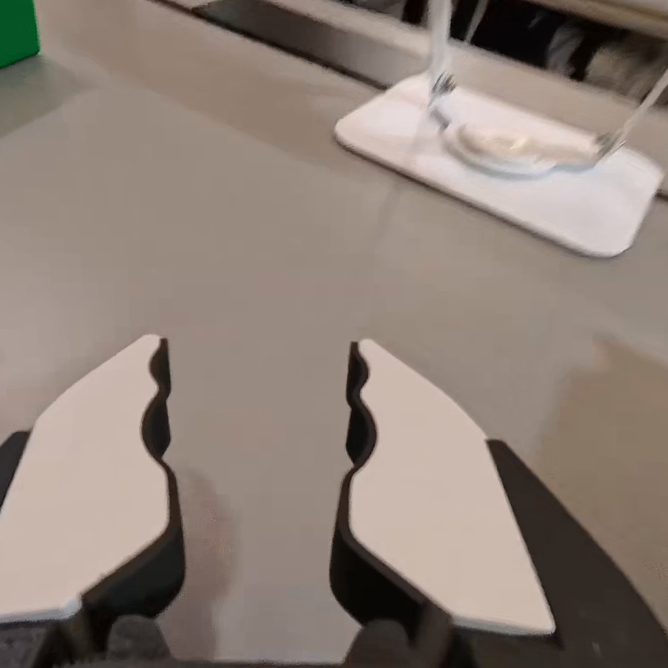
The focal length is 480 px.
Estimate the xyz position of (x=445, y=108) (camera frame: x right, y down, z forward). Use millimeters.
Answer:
(85, -188, 445)

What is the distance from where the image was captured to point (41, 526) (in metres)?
0.065

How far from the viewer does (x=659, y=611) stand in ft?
0.641

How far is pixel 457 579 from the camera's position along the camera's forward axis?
0.226ft

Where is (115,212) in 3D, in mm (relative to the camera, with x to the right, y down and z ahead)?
(-138, -74, 286)

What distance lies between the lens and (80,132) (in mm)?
337

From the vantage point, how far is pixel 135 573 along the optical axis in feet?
0.203

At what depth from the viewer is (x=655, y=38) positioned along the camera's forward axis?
195.9cm

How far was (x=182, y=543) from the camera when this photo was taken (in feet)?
0.233

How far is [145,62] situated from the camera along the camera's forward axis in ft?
1.410

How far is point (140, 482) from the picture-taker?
0.248ft

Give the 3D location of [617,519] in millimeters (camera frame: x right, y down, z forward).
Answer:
(114, 79, 219)

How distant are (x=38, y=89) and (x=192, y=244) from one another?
223 mm
